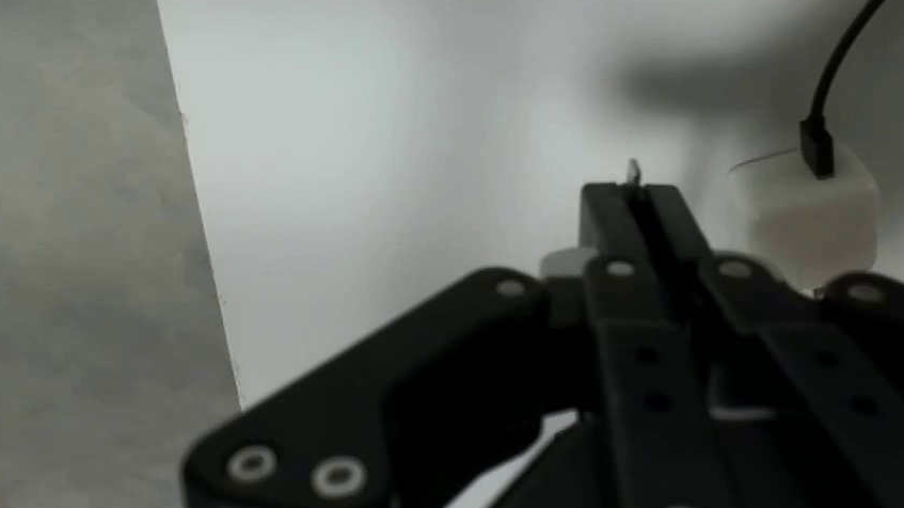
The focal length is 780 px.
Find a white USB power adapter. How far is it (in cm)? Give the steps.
Position in the image: (803, 218)
Edge pixels: (731, 229), (877, 209)
Size in the image = √((877 − 731)² + (229 − 209)²) = 147 px
Real size ≈ 4.8 cm
Depth = focal length × real size ÷ size in the image = 780 × 4.8 ÷ 147 = 25.5 cm
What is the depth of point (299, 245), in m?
0.28
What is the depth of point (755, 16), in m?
0.24
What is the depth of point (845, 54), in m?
0.25
